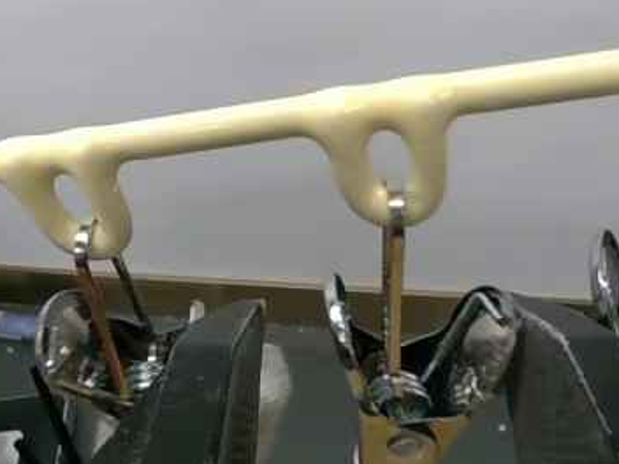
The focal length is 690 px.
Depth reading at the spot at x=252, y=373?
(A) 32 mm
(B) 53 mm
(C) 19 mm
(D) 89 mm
D
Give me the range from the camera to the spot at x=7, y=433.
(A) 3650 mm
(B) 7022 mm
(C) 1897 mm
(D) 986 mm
D
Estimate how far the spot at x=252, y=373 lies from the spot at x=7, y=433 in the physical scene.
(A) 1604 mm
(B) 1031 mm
B
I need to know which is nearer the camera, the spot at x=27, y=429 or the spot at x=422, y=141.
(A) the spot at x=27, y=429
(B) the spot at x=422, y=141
B
